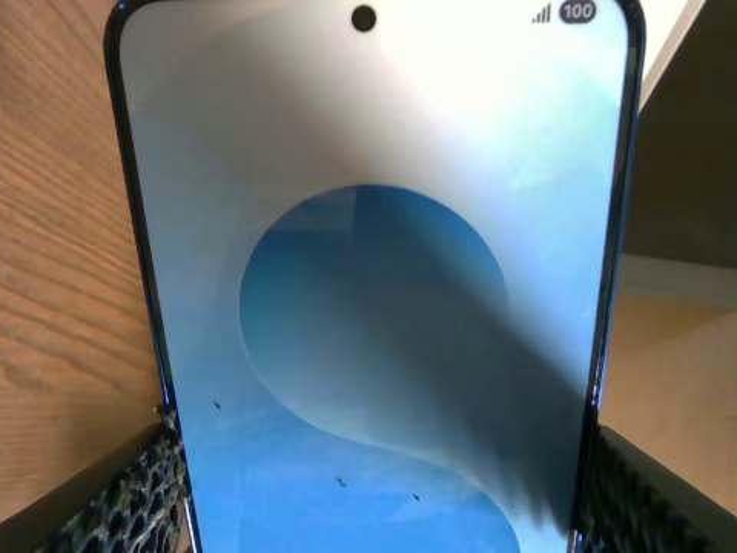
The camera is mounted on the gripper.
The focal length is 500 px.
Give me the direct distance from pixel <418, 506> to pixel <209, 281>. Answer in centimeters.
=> That's roughly 5.2 cm.
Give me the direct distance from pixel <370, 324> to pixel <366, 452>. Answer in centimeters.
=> That's roughly 2.3 cm.
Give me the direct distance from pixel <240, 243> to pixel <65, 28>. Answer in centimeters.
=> That's roughly 28.1 cm.
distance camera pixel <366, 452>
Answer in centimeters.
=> Around 8.6 cm.
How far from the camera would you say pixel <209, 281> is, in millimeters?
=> 80 mm from the camera.
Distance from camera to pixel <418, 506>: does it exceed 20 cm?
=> No
